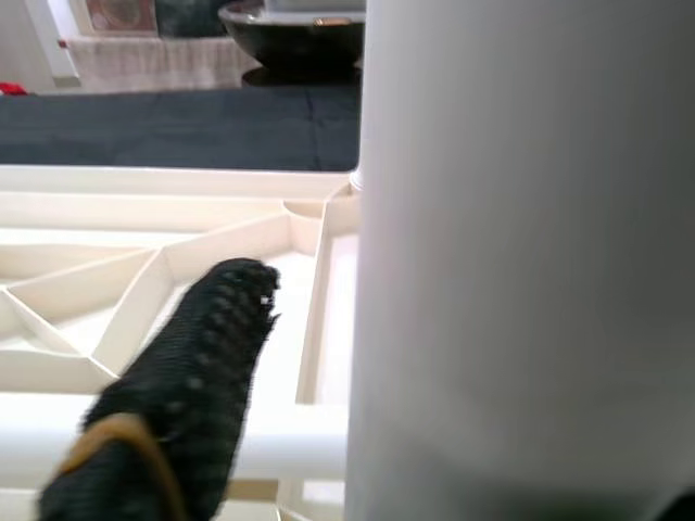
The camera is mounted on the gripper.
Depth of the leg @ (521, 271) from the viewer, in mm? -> 51 millimetres
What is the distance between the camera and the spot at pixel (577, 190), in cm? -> 4.6 centimetres
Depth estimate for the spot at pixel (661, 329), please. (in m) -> 0.052 metres
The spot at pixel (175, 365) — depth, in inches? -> 2.6 inches
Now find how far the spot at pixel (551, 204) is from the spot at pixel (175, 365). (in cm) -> 5.6 centimetres
